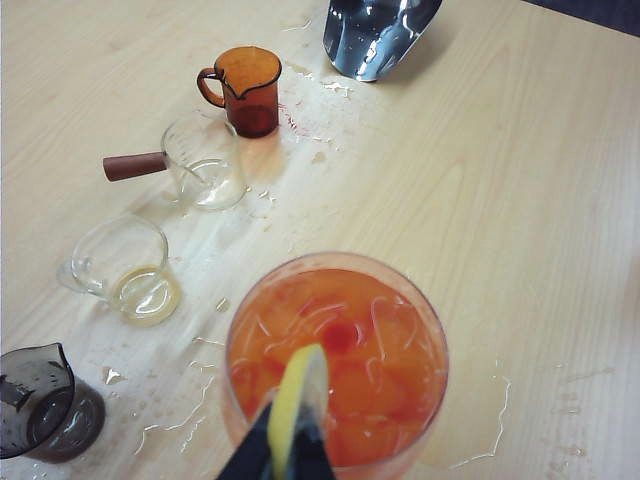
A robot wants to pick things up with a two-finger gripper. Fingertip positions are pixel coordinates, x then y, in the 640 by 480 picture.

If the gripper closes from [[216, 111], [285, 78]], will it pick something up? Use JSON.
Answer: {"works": true}

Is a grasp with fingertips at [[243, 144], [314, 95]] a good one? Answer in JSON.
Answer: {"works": false, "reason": "slips"}

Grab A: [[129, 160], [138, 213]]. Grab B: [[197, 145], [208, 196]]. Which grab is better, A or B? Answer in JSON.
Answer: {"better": "A", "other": "misses"}

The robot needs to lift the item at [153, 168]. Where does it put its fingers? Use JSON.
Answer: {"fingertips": [[103, 211], [190, 152]]}

